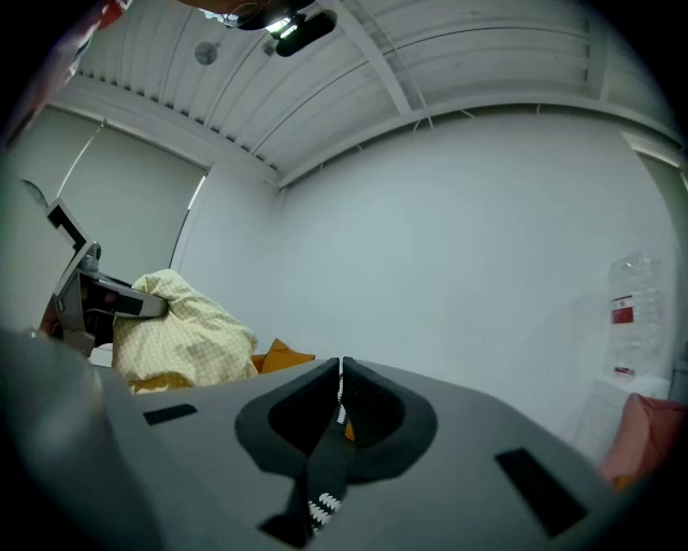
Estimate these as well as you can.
Q1. Give an estimate of the distance between the spot at <398, 238> and the spot at <356, 354>.
A) 31.0 in
B) 49.0 in
C) 121.8 in
D) 77.2 in
A1. A

Q2. Guess how far the spot at <447, 312> is from the lens.
A) 52.6 in
B) 16.1 in
C) 29.1 in
A2. C

Q3. Is it the case that the spot at <356, 354> is closer to the camera than the spot at <346, 274>?
A) Yes
B) No
A3. A

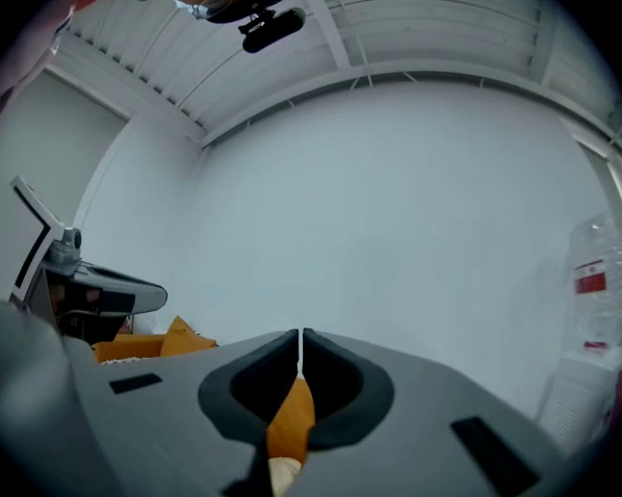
Q4. Give an estimate of the distance between the spot at <251, 218> and the spot at <186, 160>.
A) 59.4 in
B) 111.7 in
A4. A

Q5. Guess how far the spot at <181, 208> is from the lens.
A) 26.1 in
B) 5.8 in
C) 55.6 in
D) 12.3 in
A5. C

Q6. Is it the case that the spot at <160, 194> is closer to the camera than the spot at <251, 218>?
A) Yes
B) No
A6. B

